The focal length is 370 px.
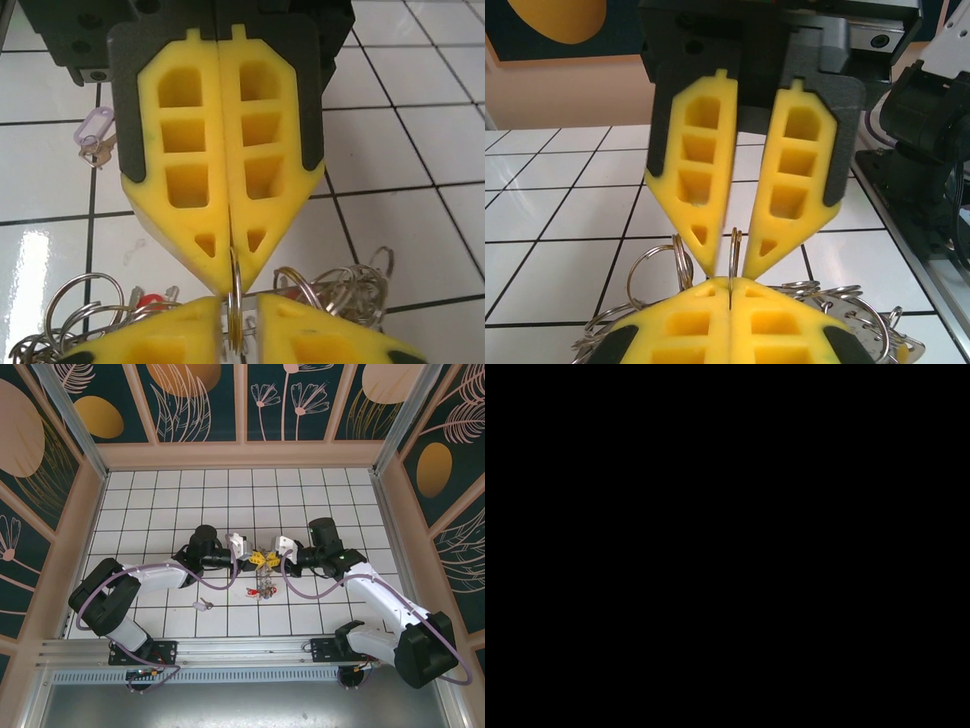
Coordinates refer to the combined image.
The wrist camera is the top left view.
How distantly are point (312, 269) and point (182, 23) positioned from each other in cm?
22.7

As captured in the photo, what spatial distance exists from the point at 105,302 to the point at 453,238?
0.918 feet

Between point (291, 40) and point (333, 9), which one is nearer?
point (291, 40)

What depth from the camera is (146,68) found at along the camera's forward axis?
88 mm

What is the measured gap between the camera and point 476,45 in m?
0.47

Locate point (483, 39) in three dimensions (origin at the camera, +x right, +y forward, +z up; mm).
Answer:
(315, 484, 186)

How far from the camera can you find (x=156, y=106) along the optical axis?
8.7 cm

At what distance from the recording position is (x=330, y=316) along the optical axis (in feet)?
0.25

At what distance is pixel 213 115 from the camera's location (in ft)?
0.29

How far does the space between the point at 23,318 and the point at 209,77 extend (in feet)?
0.75

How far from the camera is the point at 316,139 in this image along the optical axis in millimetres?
94

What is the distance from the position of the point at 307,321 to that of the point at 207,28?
7.3 centimetres

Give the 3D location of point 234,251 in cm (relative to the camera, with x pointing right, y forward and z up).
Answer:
(-0.2, 9.0, -1.7)

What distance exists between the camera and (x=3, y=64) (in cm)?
35.5

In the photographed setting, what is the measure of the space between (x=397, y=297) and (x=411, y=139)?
0.17 meters

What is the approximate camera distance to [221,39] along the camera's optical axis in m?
0.09

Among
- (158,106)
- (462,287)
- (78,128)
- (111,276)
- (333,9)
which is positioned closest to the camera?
(158,106)

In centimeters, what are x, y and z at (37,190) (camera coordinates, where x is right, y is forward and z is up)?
(-16.3, 28.6, -0.7)

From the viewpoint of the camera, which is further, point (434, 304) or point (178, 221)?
point (434, 304)

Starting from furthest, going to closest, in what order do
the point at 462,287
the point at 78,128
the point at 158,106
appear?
the point at 78,128 > the point at 462,287 > the point at 158,106

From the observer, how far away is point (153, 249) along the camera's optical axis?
0.893ft

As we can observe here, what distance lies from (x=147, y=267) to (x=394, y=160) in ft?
0.80

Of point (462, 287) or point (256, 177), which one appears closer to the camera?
point (256, 177)
